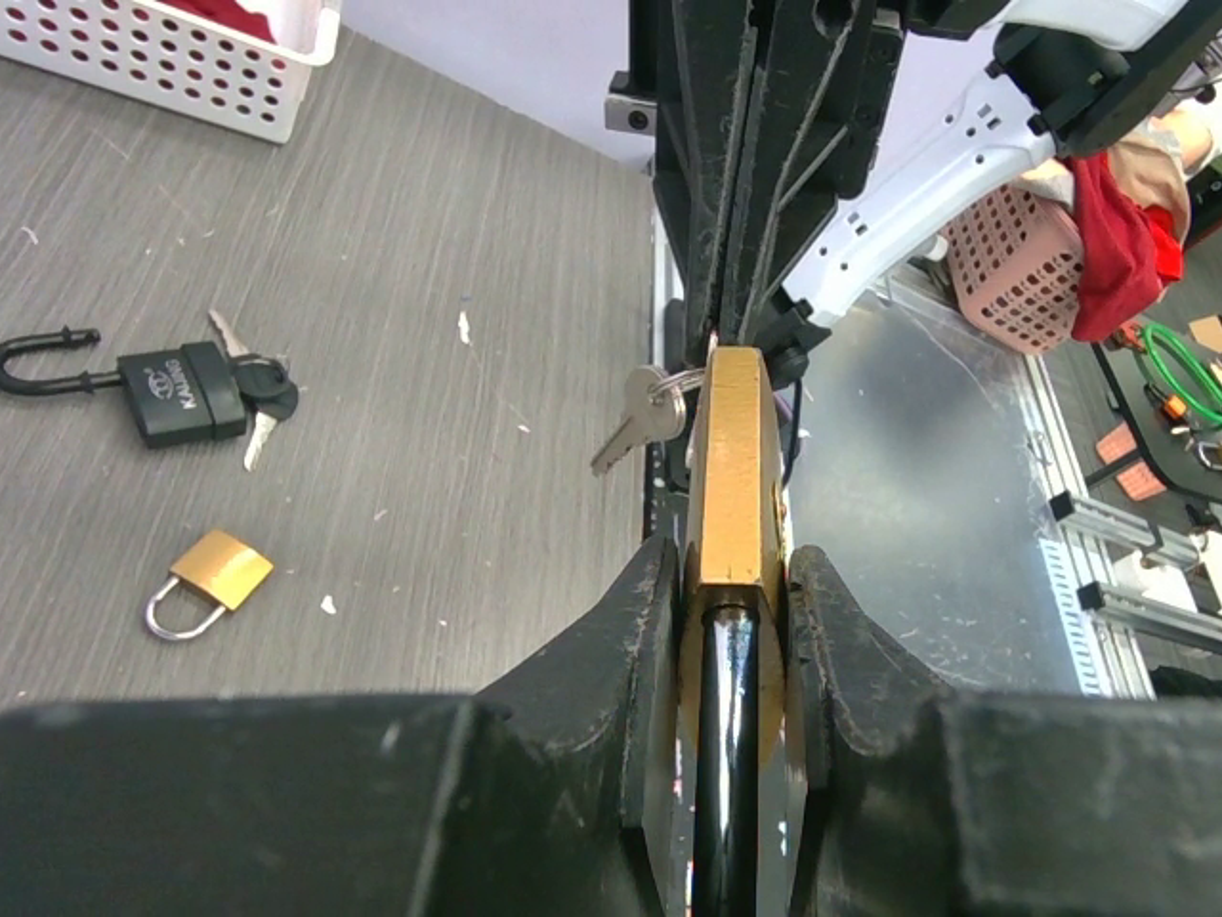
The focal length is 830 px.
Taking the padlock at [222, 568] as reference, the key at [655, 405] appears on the right side in the photo.
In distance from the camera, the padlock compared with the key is farther.
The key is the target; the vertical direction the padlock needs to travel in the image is up.
